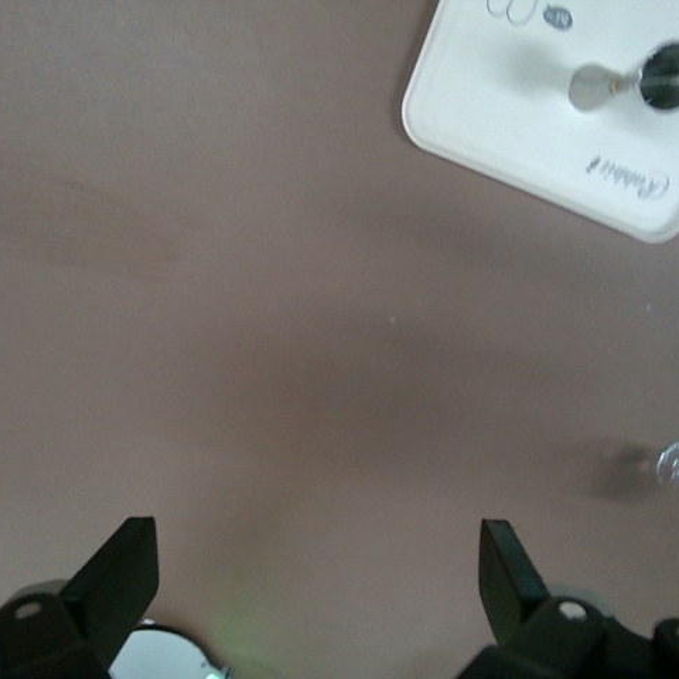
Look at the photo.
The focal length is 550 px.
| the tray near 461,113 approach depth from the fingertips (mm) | 351 |
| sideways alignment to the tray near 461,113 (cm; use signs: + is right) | 10.8 |
